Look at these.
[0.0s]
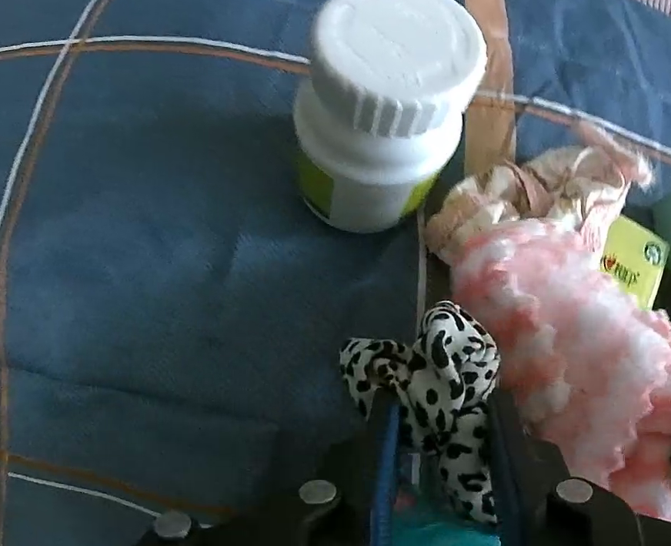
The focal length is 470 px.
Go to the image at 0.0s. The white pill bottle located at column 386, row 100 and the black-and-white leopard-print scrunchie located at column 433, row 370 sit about 6.9 cm from each other.
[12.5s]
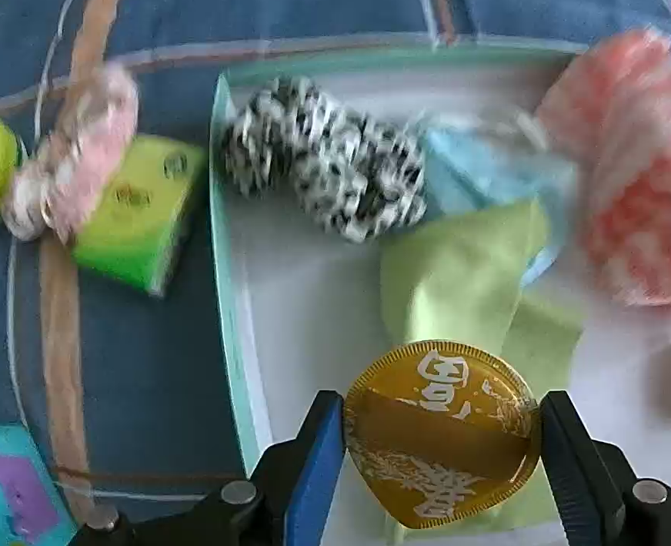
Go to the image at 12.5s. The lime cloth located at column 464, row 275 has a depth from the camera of 16.7 cm.
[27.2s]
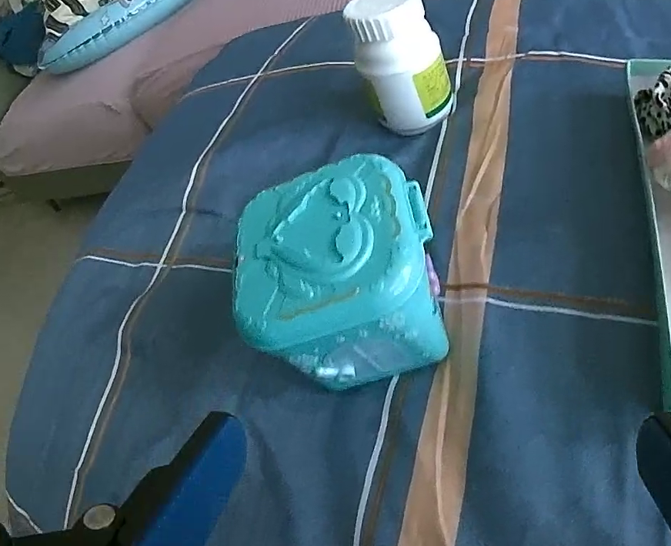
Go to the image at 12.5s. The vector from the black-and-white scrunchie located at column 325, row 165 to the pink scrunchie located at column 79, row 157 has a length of 11.5 cm.
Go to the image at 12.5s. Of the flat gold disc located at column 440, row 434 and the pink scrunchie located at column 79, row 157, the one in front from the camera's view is the flat gold disc.
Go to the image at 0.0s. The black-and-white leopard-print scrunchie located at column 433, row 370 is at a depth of 11.4 cm.
